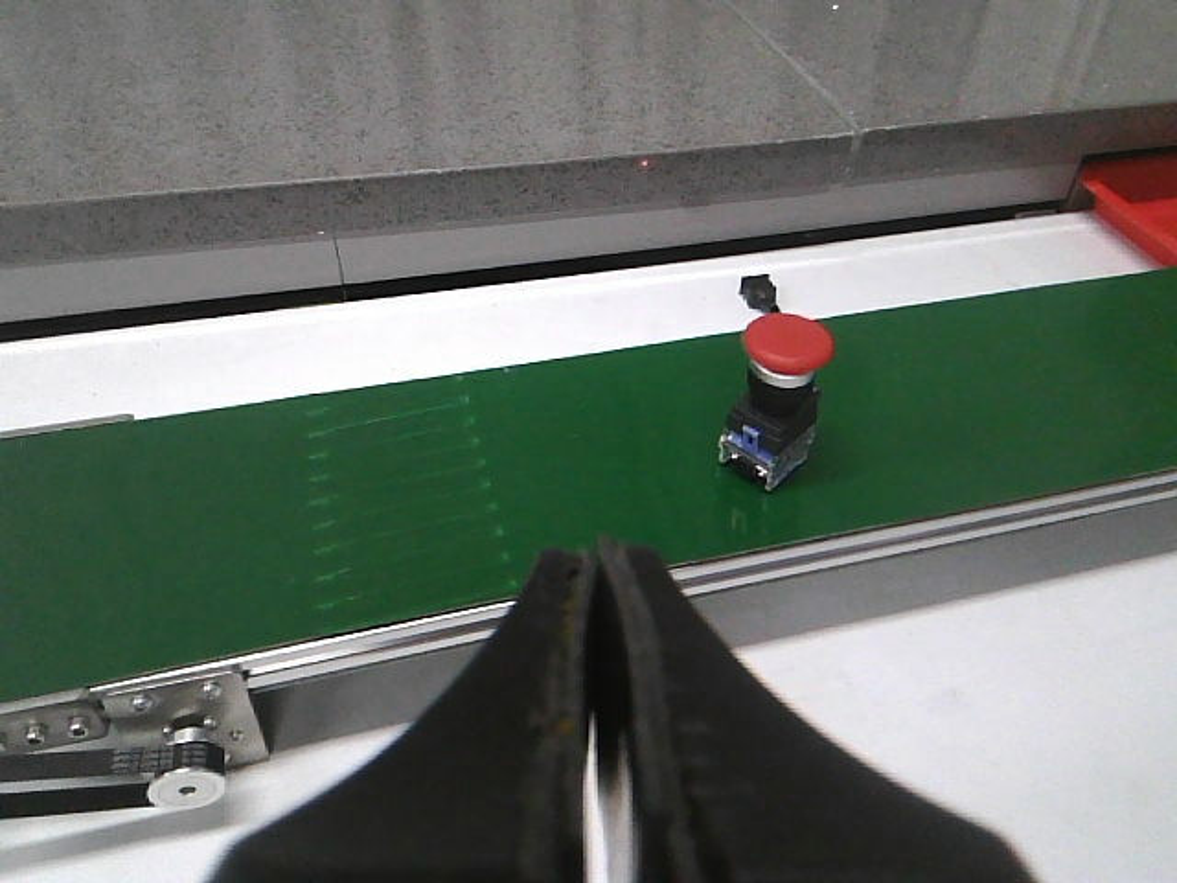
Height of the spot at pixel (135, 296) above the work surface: 1.9 centimeters
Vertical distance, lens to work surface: 37.5 centimeters
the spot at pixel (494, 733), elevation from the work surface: 30.6 centimeters
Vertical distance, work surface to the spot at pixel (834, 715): 0.0 centimeters
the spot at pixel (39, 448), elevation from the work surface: 7.0 centimeters
